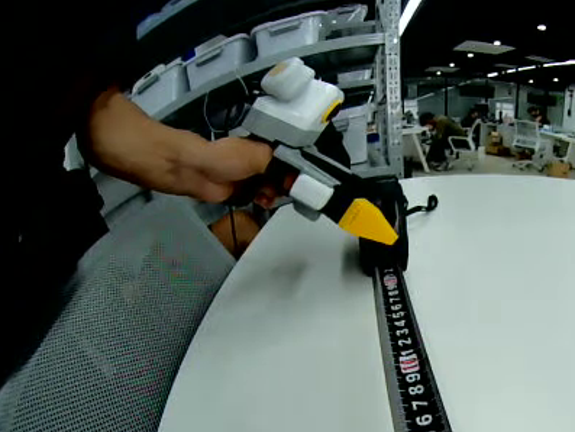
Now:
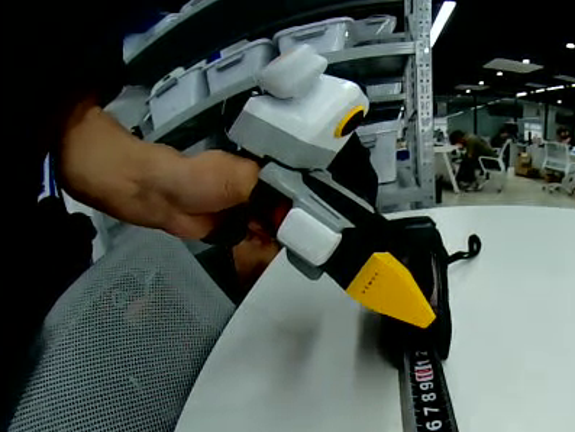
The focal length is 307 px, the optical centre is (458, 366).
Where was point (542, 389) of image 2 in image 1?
[474, 285]
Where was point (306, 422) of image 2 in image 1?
[300, 317]
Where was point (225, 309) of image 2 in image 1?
[225, 264]
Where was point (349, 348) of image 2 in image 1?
[332, 273]
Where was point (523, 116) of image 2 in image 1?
[494, 96]
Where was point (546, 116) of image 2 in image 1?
[518, 96]
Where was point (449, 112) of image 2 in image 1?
[419, 94]
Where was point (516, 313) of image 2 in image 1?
[460, 245]
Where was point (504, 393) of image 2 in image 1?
[445, 288]
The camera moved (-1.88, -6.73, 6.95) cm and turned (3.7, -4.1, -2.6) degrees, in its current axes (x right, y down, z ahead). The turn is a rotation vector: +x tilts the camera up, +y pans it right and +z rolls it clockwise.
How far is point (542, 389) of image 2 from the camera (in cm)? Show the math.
Same point in image 1: (474, 285)
Lens distortion: small
With the camera's turn undone = (474, 285) rotated by (-3.7, 4.1, 2.6) degrees = (499, 307)
Disparity in y = 307 - 389 = -82 px
Pixels from centre = 307 - 366 = -59 px
Depth = (focal length · move down - pixels from centre · move ahead) / disparity = (307 · (-6.73) - (-59) · 6.95) / (-82) = (-2066.11 - (-410.05)) / (-82) = -1656.06 / (-82) = 20.2 cm
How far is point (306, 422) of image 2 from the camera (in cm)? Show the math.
Same point in image 1: (300, 317)
Lens distortion: too large to triangulate
Depth by eye ≈ 17.5 cm
